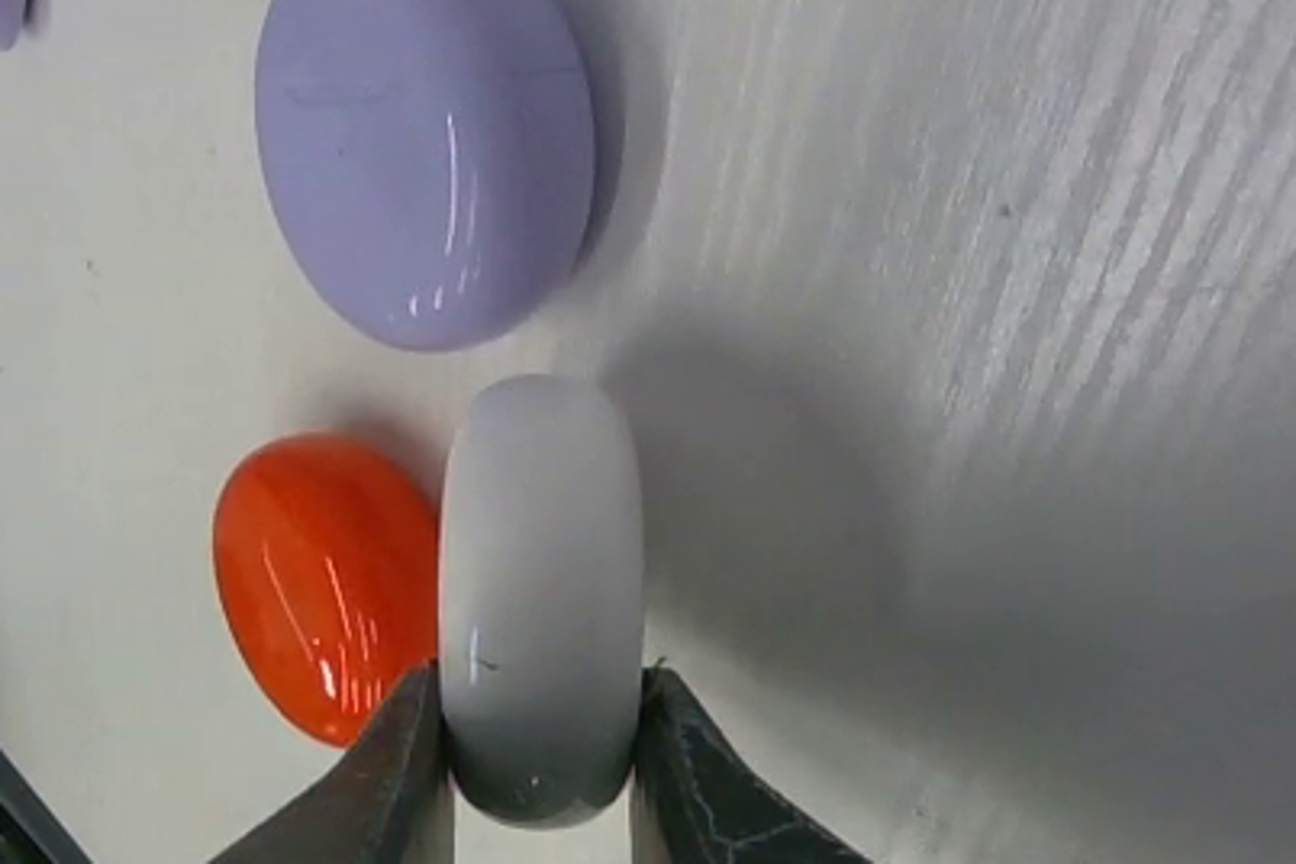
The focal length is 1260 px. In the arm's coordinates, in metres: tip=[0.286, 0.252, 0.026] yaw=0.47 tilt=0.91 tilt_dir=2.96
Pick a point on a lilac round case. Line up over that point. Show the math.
Lilac round case: at (423, 101)
Spot straight below the gripper: (643, 645)
Error right in the picture ≈ -0.015 m
Error up in the picture ≈ 0.066 m
Picture right, in the arm's axes = (cos(yaw), sin(yaw)) = (cos(0.47), sin(0.47)) = (0.892, 0.453)
Picture up, in the arm's axes = (-sin(yaw), cos(yaw)) = (-0.453, 0.892)
Move = error right × picture right + error up × picture up = -0.015 × (0.892, 0.453) + 0.066 × (-0.453, 0.892) = (-0.043, 0.052) m
Goal = tip + move = (0.286, 0.252) + (-0.043, 0.052) = (0.243, 0.304) m
Distance to move = √((-0.043)² + 0.052²) = 0.067 m
Lined up before moving (within 0.02 m)? 0.067 ≥ 0.02, so no
